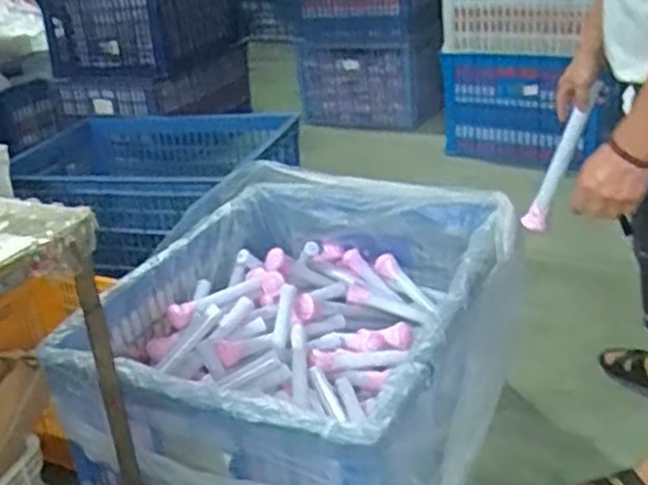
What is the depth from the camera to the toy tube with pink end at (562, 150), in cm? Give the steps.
Edge pixels: (600, 81), (529, 231)
Real span across the line of sight: about 31.9 cm
Span in pixels = sqrt((600 - 529)^2 + (231 - 81)^2) = 166 px
Focal length: about 780 px
Depth = focal length * real span / span in pixels = 780 * 31.9 / 166 = 149.9 cm
